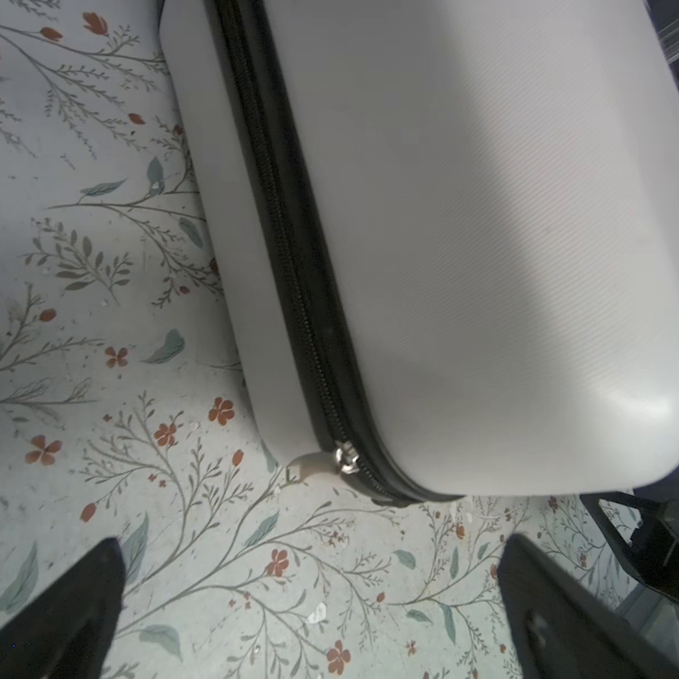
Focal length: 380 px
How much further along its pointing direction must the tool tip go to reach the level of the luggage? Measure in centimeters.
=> Approx. 4.0cm
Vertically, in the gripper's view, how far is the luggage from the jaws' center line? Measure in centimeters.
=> 4.8cm up
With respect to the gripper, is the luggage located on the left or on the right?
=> Right
